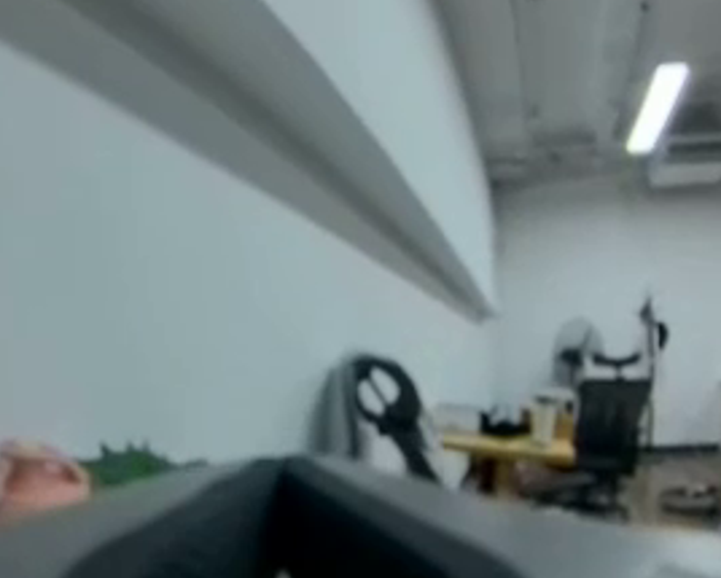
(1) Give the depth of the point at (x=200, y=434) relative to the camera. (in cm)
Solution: 53.1 cm.
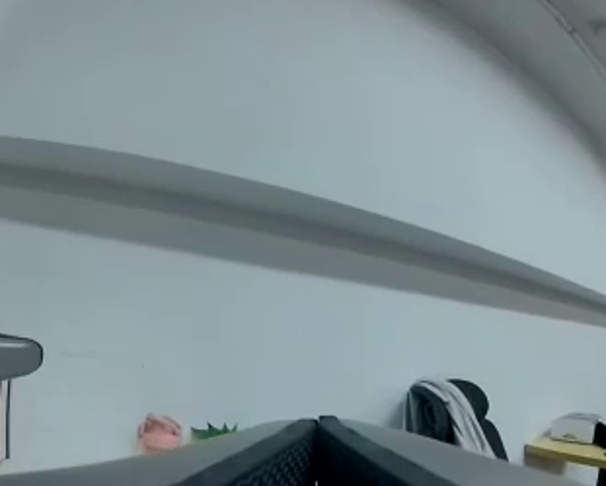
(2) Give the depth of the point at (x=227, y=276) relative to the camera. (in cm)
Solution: 72.6 cm.
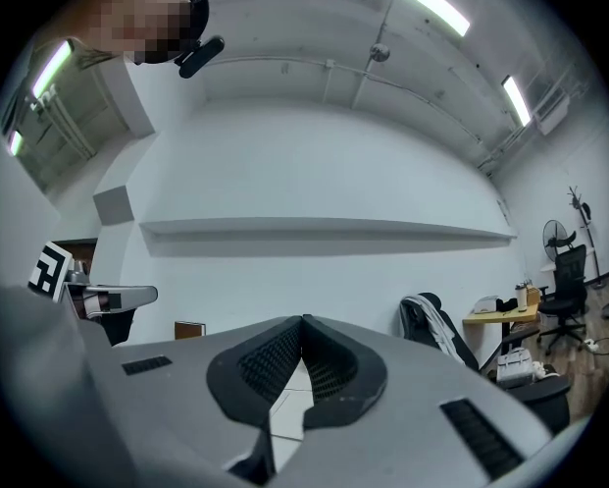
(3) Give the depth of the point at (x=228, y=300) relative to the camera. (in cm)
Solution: 65.3 cm.
